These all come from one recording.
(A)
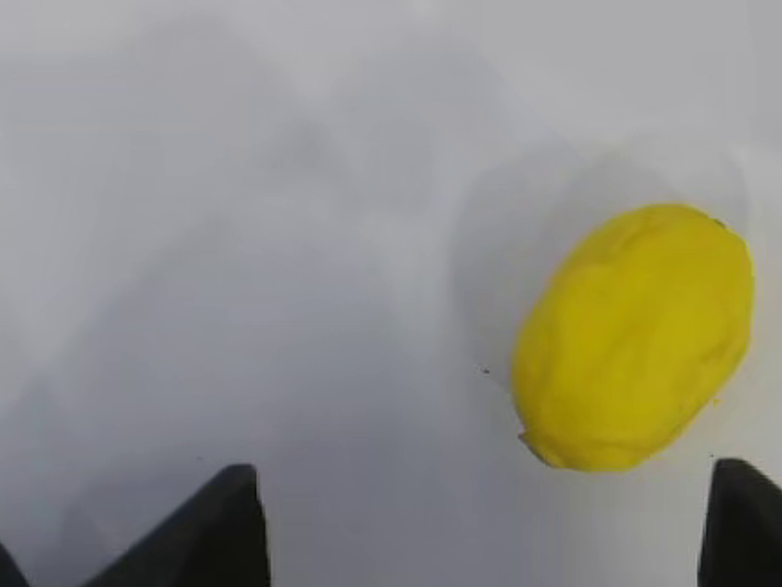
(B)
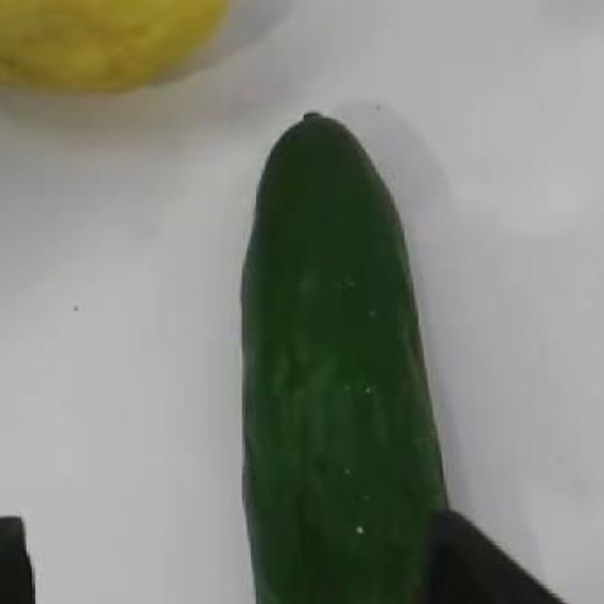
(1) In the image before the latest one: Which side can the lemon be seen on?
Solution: Right.
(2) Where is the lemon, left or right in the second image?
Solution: Left.
